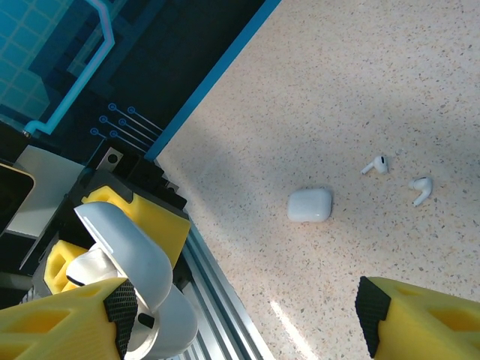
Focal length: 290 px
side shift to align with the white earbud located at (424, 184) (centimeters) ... right 19.2
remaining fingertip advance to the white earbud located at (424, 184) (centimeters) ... 21.0
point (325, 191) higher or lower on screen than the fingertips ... higher
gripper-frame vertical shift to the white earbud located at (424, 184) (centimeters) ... down 6.6
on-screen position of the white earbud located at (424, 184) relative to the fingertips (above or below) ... above
